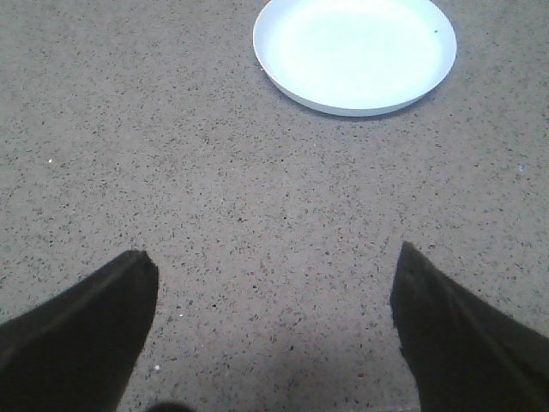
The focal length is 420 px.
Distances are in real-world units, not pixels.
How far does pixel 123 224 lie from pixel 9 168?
114 mm

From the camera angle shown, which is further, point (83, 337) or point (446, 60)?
point (446, 60)

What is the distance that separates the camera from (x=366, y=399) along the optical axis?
24.3 centimetres

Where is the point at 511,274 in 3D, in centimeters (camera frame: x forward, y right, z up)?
(28.1, 15.7, -5.8)

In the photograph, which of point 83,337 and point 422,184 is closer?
point 83,337

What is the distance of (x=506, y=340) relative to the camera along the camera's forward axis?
71 millimetres

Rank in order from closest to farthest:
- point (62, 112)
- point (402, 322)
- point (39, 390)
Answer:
1. point (39, 390)
2. point (402, 322)
3. point (62, 112)

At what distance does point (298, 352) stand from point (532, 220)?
191mm

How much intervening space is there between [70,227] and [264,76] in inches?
8.21

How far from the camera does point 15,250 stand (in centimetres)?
30.0

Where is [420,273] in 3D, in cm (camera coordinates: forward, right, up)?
(9.8, 3.4, -2.0)

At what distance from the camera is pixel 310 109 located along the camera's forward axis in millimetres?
368

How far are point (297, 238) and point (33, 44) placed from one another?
338 millimetres

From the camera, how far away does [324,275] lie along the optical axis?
0.284 meters

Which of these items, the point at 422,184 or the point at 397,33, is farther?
the point at 397,33

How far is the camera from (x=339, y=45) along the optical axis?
413 mm

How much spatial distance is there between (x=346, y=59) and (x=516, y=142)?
16.4 centimetres

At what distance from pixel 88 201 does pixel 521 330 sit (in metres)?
0.308

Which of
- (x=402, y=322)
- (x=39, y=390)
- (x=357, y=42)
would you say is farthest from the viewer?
(x=357, y=42)

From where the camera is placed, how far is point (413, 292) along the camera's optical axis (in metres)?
0.100

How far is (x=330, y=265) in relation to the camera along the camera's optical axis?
0.288 m

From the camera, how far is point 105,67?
40.3 cm

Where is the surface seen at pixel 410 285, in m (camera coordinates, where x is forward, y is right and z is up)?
(0.102, 0.033, -0.024)
